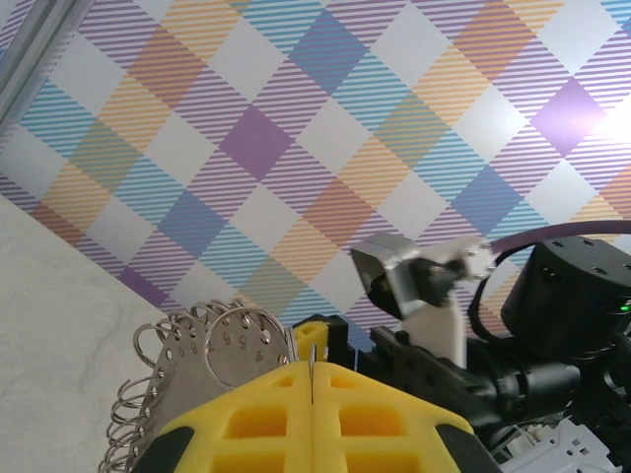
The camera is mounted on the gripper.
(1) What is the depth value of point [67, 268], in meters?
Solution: Its depth is about 0.541 meters.
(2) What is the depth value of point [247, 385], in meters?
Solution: Its depth is about 0.078 meters.
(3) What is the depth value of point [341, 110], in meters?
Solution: Its depth is about 0.606 meters.
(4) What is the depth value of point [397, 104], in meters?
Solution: Its depth is about 0.602 meters.
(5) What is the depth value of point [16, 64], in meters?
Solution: Its depth is about 0.558 meters.
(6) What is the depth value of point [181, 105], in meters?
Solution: Its depth is about 0.605 meters.
